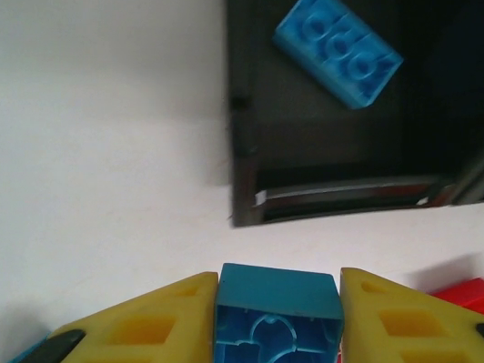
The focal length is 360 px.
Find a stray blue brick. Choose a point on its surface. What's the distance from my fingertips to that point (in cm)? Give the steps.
Where the fingertips would meet: pixel (278, 290), depth ≈ 9.4 cm
Stray blue brick: pixel (321, 34), depth ≈ 18.9 cm
Ahead = object depth - fingertip depth = 18.9 - 9.4 = 9.5 cm
Right of the fingertips ≈ 2.4 cm
Down from the fingertips ≈ -10.0 cm
Straight-line distance = √(ahead² + right² + down²) = √(9.5² + 2.4² + (-10.0)²) = 14.0 cm
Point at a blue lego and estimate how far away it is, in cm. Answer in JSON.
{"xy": [278, 317], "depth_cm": 7.8}
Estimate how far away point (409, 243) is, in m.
0.229
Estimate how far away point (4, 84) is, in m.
0.183
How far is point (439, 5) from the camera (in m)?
0.180
